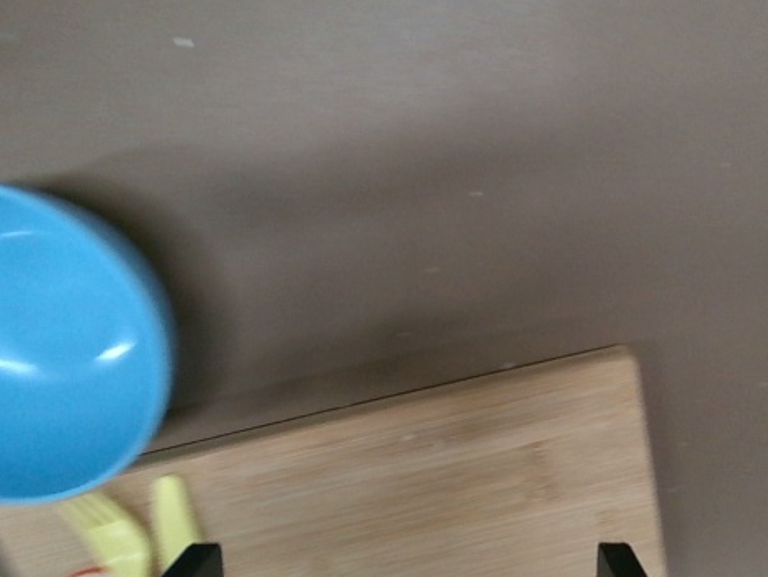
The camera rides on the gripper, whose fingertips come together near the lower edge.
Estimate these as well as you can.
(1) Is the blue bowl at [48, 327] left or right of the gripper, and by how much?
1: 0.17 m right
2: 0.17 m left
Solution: 2
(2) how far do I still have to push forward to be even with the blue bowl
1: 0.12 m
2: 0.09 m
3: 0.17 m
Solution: 1
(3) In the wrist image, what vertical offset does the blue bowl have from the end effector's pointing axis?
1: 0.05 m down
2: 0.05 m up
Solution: 2
